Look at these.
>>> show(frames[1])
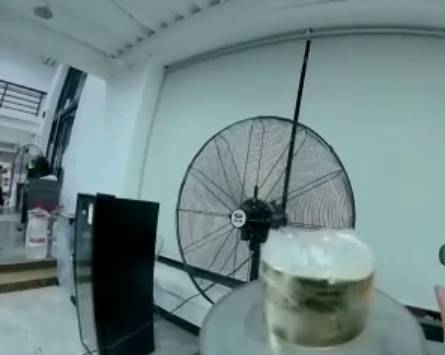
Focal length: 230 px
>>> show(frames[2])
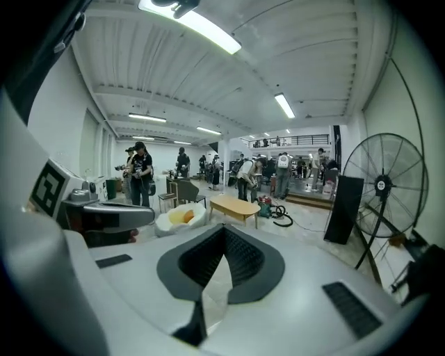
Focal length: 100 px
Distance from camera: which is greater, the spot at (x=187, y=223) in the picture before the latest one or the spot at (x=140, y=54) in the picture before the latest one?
the spot at (x=140, y=54) in the picture before the latest one
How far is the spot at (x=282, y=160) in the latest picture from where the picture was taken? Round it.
3.3 m
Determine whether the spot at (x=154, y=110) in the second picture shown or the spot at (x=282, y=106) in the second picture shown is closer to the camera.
the spot at (x=282, y=106) in the second picture shown
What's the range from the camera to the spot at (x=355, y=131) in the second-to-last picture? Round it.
1.4 m
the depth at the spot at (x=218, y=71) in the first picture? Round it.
2.5 m
